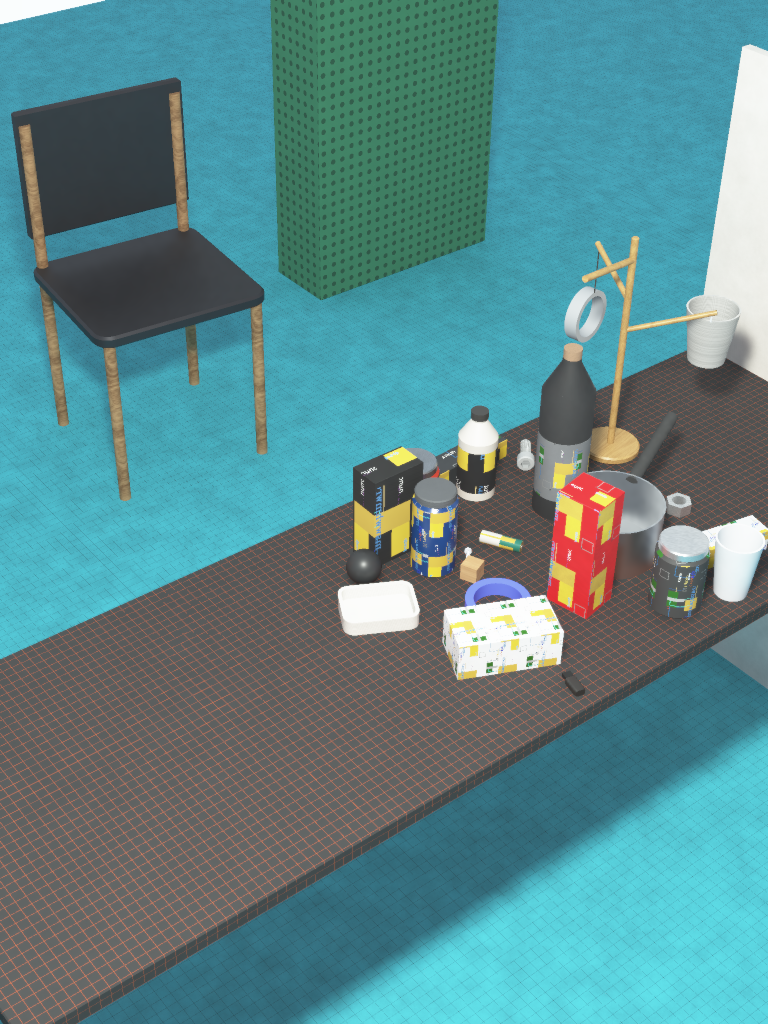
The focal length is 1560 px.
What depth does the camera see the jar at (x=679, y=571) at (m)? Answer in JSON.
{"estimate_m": 2.35}
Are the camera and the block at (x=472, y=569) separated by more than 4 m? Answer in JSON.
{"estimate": false}
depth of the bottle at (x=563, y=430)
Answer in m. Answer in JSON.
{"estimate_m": 2.50}
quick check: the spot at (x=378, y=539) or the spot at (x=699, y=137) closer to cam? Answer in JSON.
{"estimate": "spot at (x=378, y=539)"}
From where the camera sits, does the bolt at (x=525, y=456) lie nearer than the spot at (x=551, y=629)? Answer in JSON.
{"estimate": false}
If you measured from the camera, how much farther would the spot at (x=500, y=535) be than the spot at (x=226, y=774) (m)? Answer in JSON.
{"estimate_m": 0.40}
